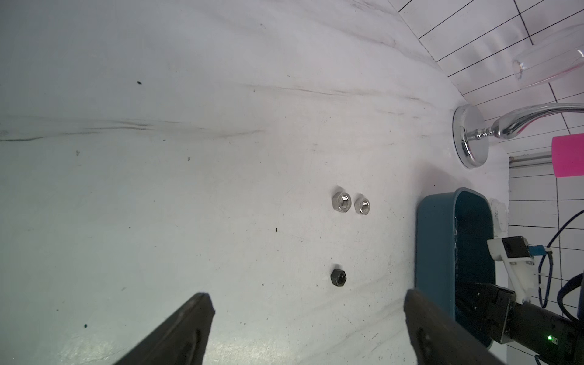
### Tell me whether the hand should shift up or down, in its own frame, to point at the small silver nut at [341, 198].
down

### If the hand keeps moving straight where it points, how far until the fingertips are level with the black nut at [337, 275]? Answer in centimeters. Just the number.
12

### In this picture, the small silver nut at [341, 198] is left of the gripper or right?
right

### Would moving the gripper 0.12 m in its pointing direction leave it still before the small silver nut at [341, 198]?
yes

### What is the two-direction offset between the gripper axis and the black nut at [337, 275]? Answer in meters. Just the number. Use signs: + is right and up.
+0.05, -0.13

